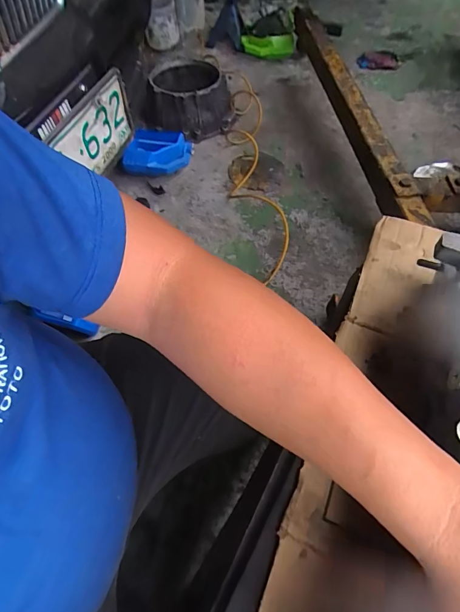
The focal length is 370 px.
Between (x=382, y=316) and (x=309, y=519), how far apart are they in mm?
251

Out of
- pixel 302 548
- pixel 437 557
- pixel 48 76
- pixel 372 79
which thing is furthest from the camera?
pixel 372 79

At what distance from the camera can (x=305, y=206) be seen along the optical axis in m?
1.175

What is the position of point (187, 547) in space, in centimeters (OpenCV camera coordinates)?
(-7.9, 44.6, 69.2)

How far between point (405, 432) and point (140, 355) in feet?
1.257

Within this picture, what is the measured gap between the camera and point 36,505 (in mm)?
251

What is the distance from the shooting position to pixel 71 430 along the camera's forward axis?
0.947ft

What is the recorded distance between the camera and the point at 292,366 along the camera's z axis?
22.3 centimetres

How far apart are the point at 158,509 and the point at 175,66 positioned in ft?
4.452

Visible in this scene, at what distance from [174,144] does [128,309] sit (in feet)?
3.443

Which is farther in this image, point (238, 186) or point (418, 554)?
point (238, 186)

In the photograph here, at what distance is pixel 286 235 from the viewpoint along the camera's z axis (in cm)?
109.0

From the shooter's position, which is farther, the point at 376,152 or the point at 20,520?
the point at 376,152

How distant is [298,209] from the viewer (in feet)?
3.737

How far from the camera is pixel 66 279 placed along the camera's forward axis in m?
0.218

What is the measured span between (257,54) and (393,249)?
1.406m

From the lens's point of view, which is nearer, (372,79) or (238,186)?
(238,186)

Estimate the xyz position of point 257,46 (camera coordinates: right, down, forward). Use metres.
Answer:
(0.110, -1.031, 1.490)

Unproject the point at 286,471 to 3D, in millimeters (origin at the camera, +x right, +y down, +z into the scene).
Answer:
(57, 169, 381)

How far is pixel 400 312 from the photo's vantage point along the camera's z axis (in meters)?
0.469

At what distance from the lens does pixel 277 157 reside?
1267 mm

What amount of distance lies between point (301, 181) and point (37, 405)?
1.180 meters

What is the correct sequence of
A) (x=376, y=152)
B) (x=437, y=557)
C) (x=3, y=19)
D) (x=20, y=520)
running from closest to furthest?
1. (x=437, y=557)
2. (x=20, y=520)
3. (x=3, y=19)
4. (x=376, y=152)
